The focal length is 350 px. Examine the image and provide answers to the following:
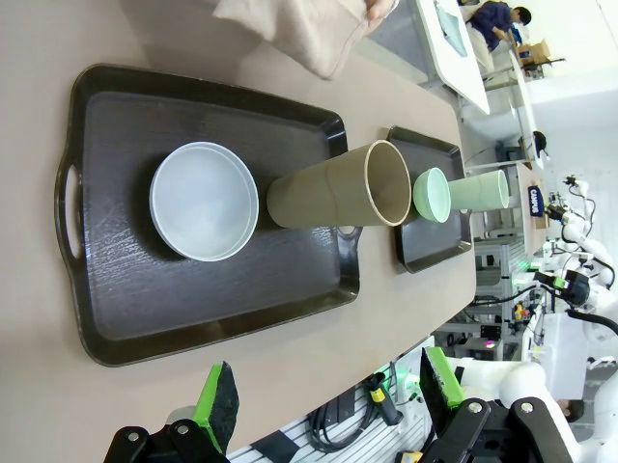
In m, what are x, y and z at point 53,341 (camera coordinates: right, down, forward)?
(-0.228, 0.094, 0.253)

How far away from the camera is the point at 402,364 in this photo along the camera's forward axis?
2.943 feet

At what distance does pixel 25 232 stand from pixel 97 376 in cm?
15.5

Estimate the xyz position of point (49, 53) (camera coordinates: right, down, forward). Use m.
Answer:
(-0.248, -0.181, 0.242)

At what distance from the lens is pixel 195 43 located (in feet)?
1.271

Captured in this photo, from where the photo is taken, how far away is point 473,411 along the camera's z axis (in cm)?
9.1

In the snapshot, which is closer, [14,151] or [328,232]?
[14,151]

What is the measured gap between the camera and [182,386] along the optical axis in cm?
36.8

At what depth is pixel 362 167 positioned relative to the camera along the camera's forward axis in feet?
1.105

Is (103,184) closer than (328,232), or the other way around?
(103,184)

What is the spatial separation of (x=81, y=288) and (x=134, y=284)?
0.057 metres

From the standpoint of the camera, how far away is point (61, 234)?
26.3 centimetres

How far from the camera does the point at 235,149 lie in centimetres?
43.4

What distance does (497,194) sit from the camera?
630mm

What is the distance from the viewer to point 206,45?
1.315 ft

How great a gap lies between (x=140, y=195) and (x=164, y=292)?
0.344ft

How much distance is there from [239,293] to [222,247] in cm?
8.6

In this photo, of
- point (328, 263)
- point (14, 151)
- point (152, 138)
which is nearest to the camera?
point (14, 151)

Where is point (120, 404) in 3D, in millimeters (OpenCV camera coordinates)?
(-192, 174, 304)

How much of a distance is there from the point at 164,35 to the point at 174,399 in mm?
433

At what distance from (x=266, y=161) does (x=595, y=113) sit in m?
4.938

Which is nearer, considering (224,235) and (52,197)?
(52,197)

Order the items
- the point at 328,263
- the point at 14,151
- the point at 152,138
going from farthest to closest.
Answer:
1. the point at 328,263
2. the point at 152,138
3. the point at 14,151
